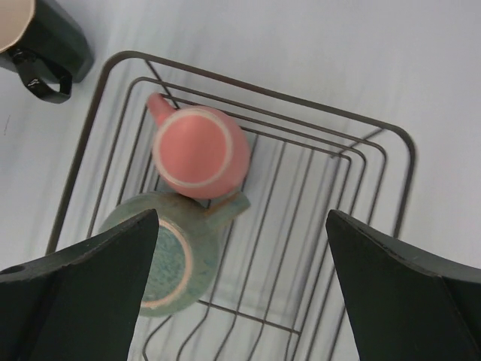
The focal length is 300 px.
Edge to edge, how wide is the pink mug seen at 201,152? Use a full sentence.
In reality, the pink mug seen at 201,152 is 75 millimeters wide.

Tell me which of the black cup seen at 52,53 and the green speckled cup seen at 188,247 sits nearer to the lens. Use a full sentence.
Depth-wise, of the black cup seen at 52,53 and the green speckled cup seen at 188,247, the nearer is the green speckled cup.

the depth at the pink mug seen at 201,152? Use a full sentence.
Measured from the camera, the pink mug seen at 201,152 is 209 millimeters away.

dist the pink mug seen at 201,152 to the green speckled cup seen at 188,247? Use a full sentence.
The green speckled cup seen at 188,247 lies at a distance from the pink mug seen at 201,152 of about 74 millimeters.

